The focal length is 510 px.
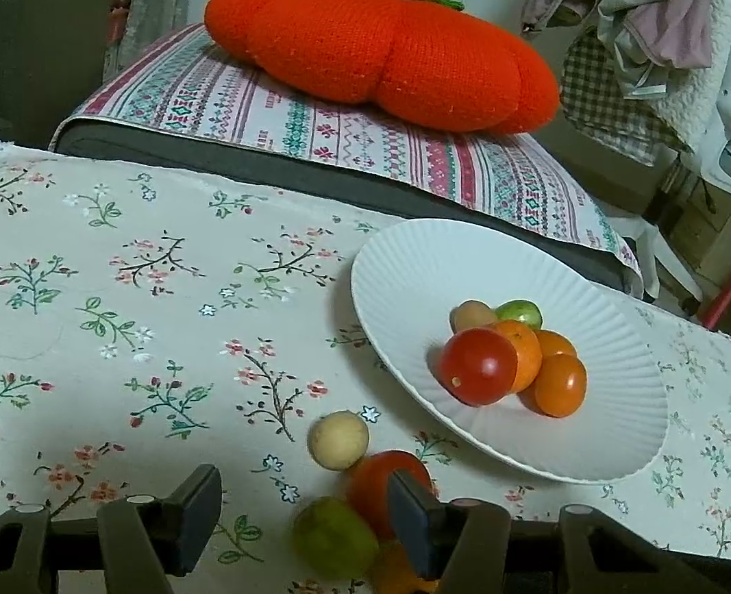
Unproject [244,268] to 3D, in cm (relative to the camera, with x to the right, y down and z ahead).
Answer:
(-7.4, -1.8, 30.8)

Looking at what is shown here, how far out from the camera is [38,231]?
0.846 ft

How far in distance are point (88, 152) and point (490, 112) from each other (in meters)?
0.33

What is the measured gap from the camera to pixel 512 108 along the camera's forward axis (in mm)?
419

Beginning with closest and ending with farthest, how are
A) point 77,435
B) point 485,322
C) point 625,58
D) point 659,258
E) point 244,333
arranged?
point 77,435, point 244,333, point 485,322, point 625,58, point 659,258

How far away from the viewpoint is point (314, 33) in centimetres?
37.4

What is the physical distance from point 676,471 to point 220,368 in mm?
313

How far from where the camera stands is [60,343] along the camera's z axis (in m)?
0.22

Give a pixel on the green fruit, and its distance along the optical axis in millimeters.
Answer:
(335, 536), 171 millimeters

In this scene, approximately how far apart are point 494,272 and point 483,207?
0.09 m

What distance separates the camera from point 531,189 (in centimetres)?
45.2

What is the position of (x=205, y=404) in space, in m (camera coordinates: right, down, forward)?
(-0.072, 0.048, 0.220)

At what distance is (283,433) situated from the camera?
0.22 meters

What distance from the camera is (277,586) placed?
6.55 inches

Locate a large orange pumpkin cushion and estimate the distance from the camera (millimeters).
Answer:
(381, 53), 379 millimeters

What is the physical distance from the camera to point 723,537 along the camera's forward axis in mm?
263

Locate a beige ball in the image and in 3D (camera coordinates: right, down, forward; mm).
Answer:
(338,438), at (-11, 60, 213)

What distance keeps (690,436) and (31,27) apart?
64.9cm

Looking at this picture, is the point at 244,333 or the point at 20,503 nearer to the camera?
the point at 20,503
